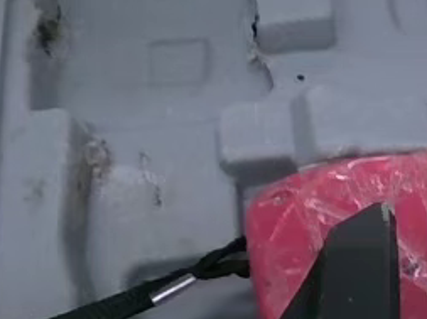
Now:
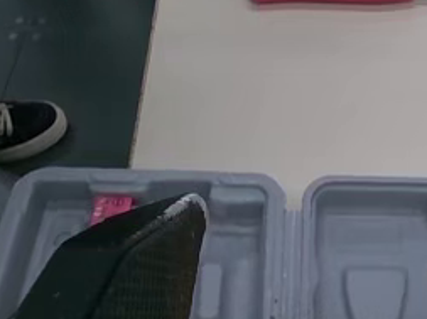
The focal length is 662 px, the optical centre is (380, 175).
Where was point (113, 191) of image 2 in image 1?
out of view
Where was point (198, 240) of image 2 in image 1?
on the gripper
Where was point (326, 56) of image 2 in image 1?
out of view
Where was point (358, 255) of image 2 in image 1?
out of view
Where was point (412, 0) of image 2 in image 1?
out of view
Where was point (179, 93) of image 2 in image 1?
out of view
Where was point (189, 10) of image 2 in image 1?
out of view
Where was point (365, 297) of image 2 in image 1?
out of view
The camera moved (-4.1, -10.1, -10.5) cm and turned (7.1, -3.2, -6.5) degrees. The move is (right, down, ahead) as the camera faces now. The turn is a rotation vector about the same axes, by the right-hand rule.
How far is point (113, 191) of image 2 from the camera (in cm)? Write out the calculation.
Same point in image 1: out of view, so can't triangulate
Depth ≈ 29.6 cm
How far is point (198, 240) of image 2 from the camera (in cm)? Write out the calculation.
Same point in image 1: it moves with the camera, so can't triangulate
Depth ≈ 10.0 cm
